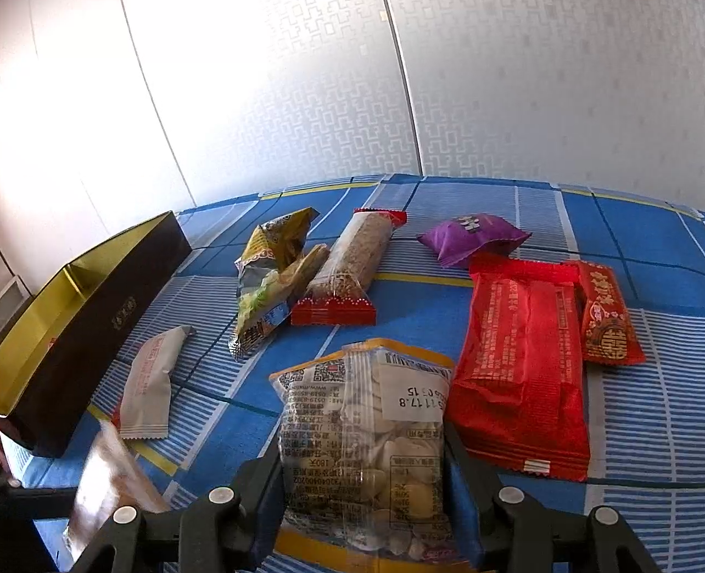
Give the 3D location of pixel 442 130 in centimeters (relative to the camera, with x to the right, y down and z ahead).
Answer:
(9.6, -17.6, 33.9)

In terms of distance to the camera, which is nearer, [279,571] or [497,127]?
[279,571]

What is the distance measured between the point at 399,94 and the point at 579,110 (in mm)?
193

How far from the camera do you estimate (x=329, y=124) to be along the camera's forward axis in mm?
379

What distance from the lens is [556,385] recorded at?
0.359ft

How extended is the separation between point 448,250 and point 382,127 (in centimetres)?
24.5

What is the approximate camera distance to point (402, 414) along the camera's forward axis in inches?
3.73

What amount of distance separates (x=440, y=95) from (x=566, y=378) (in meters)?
0.317

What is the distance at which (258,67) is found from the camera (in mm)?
353

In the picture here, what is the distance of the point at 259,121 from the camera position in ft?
1.322

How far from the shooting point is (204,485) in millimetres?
121

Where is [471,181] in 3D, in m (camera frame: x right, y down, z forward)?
(0.115, -0.107, 0.309)

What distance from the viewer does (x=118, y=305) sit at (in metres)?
0.239

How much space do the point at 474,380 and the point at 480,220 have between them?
0.333 ft

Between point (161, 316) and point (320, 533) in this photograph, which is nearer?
point (320, 533)

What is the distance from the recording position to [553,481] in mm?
90

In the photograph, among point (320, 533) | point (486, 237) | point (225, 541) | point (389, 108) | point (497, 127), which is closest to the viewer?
point (225, 541)

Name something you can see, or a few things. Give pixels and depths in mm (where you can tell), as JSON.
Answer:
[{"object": "clear seed bag", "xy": [364, 441]}, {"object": "red packet", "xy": [524, 375], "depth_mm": 117}]
